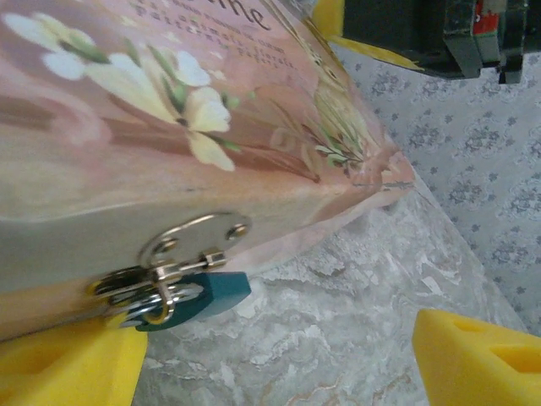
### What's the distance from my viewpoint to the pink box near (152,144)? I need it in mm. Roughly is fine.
54

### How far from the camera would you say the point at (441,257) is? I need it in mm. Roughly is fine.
388

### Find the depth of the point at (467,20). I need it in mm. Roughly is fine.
101

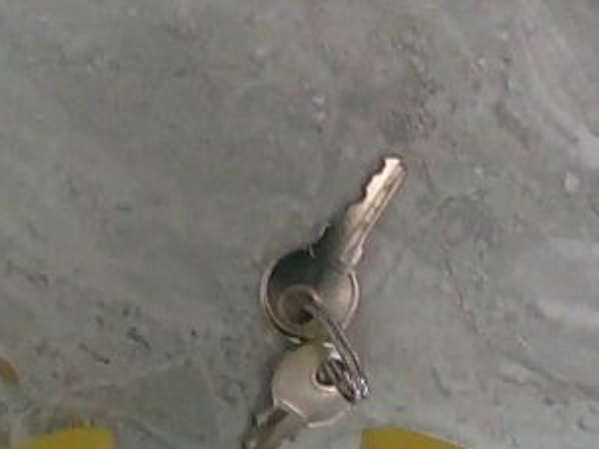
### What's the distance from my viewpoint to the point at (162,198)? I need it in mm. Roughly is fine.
111

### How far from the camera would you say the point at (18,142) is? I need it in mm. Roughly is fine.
105

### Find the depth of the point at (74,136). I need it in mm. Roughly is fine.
106

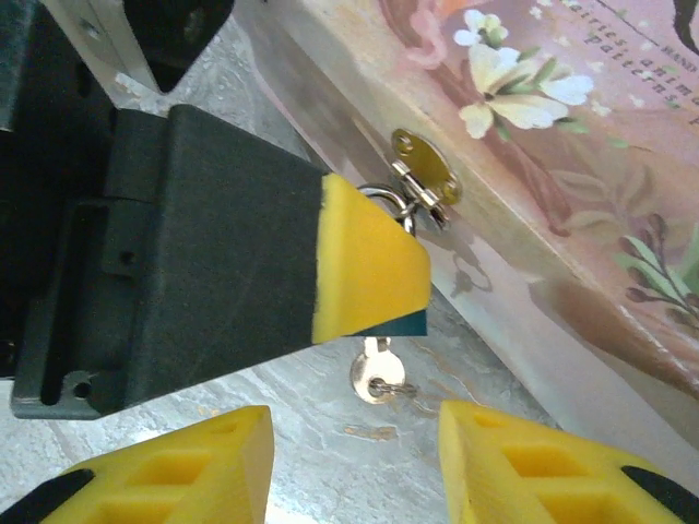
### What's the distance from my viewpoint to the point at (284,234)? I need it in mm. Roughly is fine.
85

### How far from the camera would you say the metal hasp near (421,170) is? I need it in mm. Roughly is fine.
118

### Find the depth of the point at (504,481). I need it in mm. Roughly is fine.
60

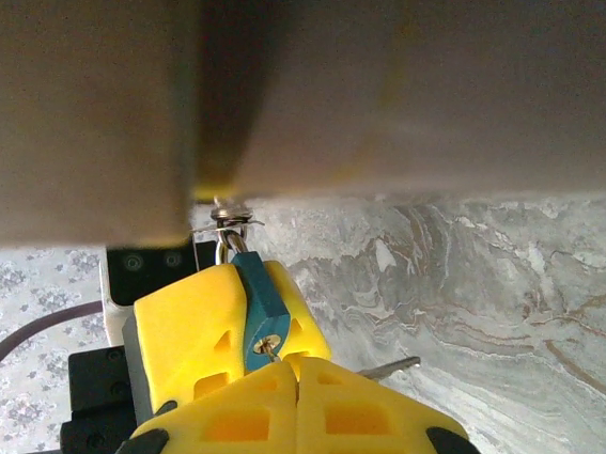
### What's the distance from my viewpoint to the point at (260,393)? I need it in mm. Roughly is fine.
76

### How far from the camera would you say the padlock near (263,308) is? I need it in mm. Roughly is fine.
109

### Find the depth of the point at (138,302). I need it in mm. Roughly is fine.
126

